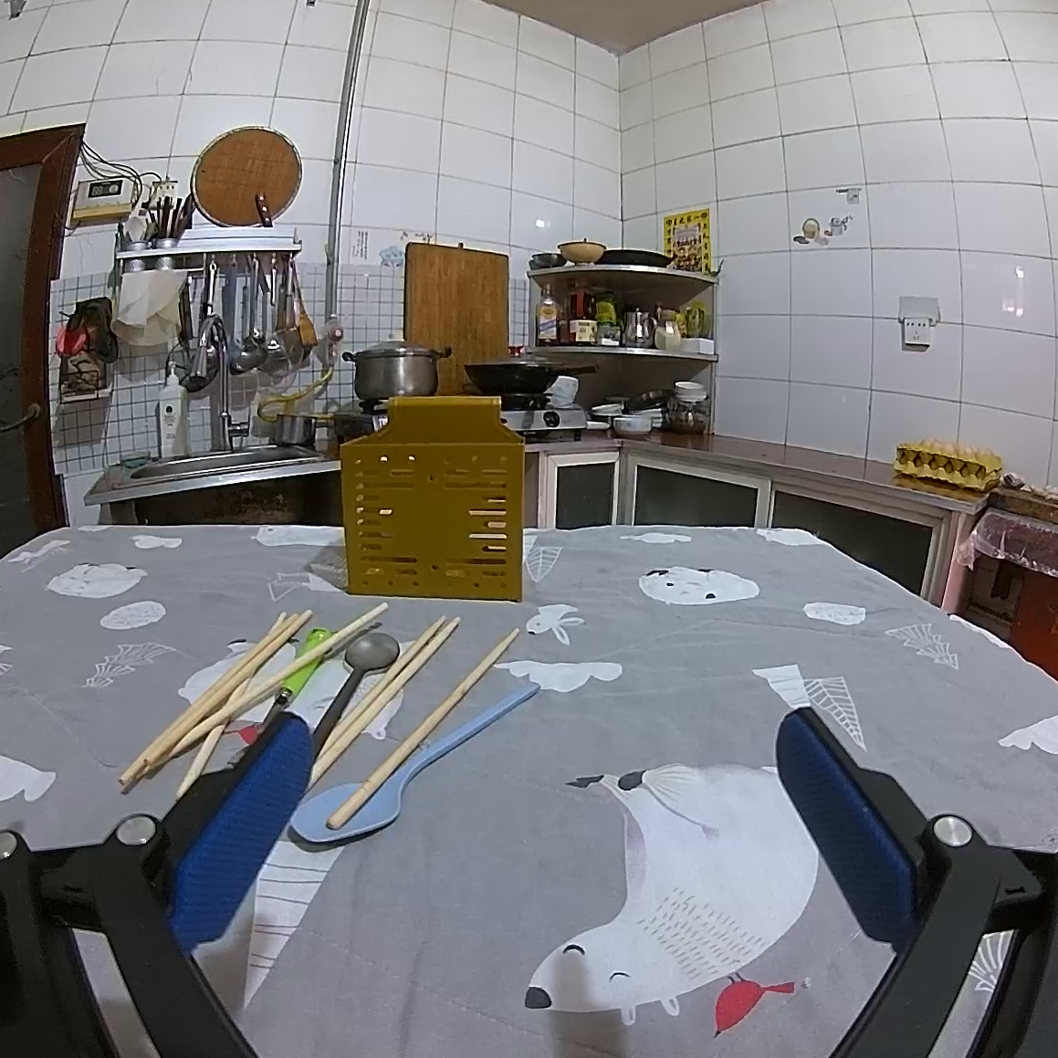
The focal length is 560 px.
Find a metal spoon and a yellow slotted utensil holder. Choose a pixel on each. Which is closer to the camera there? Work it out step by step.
Metal spoon: at (367, 656), depth ≈ 34.2 cm
Yellow slotted utensil holder: at (433, 519), depth ≈ 45.0 cm
Depths: 34.2 < 45.0
Closer to the camera: metal spoon
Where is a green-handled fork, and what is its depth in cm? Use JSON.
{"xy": [305, 673], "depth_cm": 32.8}
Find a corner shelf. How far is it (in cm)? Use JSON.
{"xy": [623, 314], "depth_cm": 213.4}
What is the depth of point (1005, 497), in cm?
102.3
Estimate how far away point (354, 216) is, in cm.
158.8
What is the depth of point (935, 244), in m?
1.266
